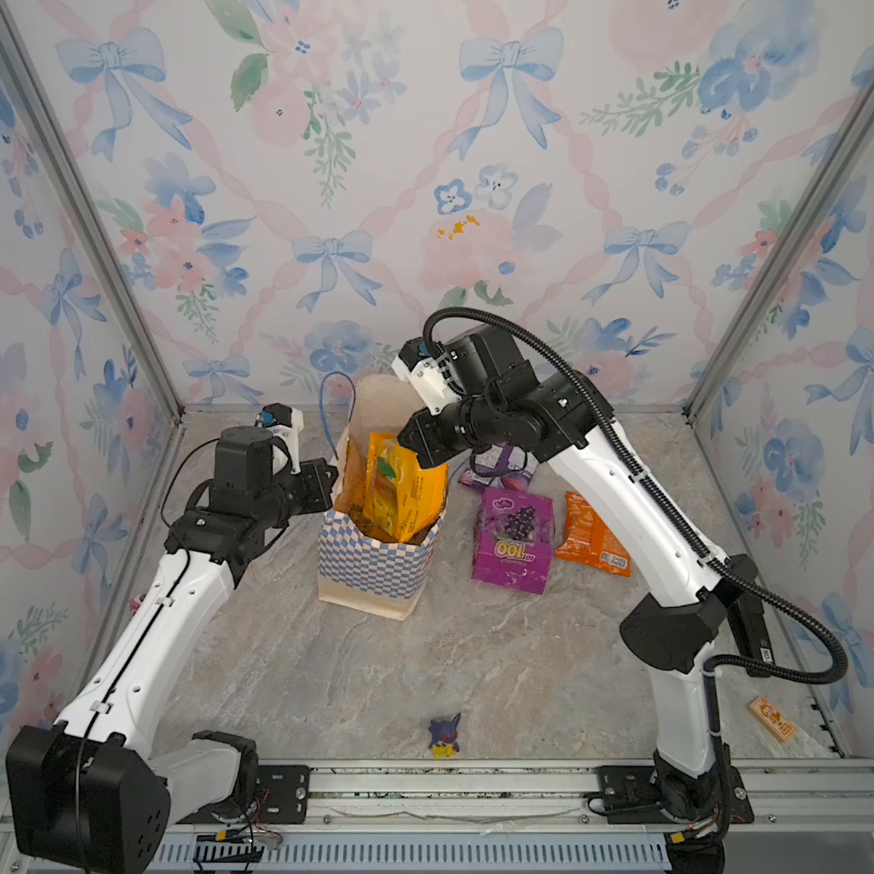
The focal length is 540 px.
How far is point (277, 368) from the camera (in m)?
1.190
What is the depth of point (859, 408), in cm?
82.1
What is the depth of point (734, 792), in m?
0.754
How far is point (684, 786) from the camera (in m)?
0.654
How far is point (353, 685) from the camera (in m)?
0.854
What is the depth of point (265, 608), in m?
0.933
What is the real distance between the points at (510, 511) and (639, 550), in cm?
47.4
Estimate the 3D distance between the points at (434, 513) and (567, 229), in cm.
58.3
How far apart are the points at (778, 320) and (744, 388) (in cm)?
15.1
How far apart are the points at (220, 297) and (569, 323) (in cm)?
69.5
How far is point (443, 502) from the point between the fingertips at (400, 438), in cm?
10.4
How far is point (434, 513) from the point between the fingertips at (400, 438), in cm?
11.1
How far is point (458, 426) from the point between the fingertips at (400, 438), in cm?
13.9
